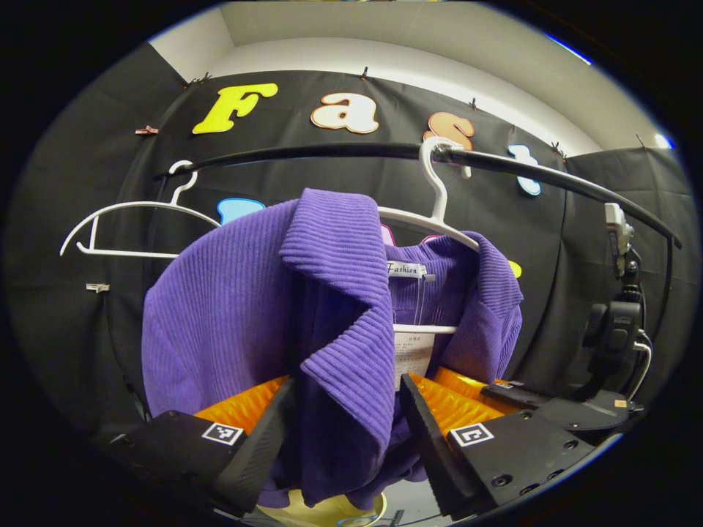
Operator: what is distance of pixel (373, 144) to the camera
Use cm.
Robot: 18.4
Operator: Camera distance of pixel (211, 153) (cm)?
Robot: 62.0
Operator: How far does pixel (297, 125) lie from the point of view of this shot (cm)?
Robot: 64.0
Operator: How far away does pixel (302, 222) sit from the point where this was shot (cm)?
Robot: 11.9
Operator: If I'm looking through this camera, how far away is pixel (304, 167) (cm)?
Robot: 64.0
Operator: Pixel (274, 173) closer than 100 cm to the lens? True or false?
Robot: True.
Operator: What is the depth value of pixel (525, 157) (cm)?
Robot: 67.5
